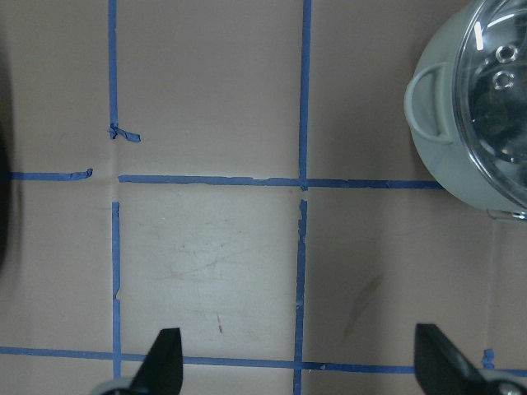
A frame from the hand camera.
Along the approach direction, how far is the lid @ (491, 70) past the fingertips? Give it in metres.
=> 0.197 metres
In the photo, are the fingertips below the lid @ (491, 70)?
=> yes
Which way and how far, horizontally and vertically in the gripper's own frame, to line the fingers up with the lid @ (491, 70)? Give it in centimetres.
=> 19.0 centimetres to the right; 15.3 centimetres up
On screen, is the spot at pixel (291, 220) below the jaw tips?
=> no
